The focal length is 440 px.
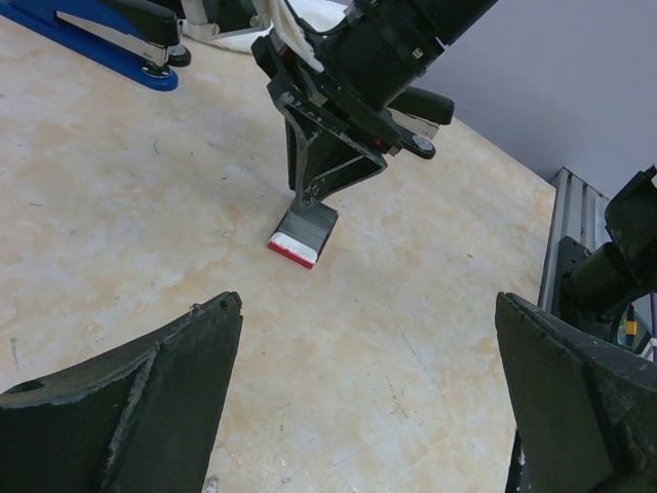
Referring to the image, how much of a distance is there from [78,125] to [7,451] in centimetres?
35.6

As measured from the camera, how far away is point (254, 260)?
0.337 m

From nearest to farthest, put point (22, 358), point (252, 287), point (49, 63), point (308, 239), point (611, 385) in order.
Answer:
point (611, 385) < point (22, 358) < point (252, 287) < point (308, 239) < point (49, 63)

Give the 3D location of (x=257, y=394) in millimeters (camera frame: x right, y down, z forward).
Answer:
(-42, 89, 271)

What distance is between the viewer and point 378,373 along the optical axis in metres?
0.313

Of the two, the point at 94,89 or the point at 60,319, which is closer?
the point at 60,319

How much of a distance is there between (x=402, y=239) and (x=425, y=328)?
0.319 feet

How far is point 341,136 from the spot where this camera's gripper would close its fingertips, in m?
0.160

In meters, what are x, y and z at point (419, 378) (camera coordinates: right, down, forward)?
(0.068, 0.098, 0.324)

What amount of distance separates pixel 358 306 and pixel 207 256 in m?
0.118

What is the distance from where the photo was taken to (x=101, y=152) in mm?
347

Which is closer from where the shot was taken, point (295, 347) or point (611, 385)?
point (611, 385)

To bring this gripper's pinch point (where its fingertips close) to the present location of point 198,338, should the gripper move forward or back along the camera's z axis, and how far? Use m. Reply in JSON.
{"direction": "back", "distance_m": 0.034}

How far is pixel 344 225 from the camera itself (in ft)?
1.319

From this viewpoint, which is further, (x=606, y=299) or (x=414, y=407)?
(x=606, y=299)

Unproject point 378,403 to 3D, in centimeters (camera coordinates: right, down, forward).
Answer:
(3.4, 10.6, 29.8)

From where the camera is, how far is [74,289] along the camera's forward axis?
272 mm

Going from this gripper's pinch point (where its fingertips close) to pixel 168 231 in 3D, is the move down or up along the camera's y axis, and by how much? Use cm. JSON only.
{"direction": "up", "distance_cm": 3.0}

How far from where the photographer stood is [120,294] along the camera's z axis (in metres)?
0.280

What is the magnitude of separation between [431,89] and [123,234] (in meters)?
0.587

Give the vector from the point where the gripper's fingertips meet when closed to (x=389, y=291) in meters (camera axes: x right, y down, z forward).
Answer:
(0.039, 0.018, 0.222)

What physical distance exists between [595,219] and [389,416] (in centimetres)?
50.9

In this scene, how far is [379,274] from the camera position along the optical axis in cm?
37.8

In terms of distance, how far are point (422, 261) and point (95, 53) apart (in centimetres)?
34.7

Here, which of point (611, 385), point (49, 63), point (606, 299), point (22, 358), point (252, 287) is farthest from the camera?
point (606, 299)

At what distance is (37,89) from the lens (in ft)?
1.194

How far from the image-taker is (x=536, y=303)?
1.443 feet
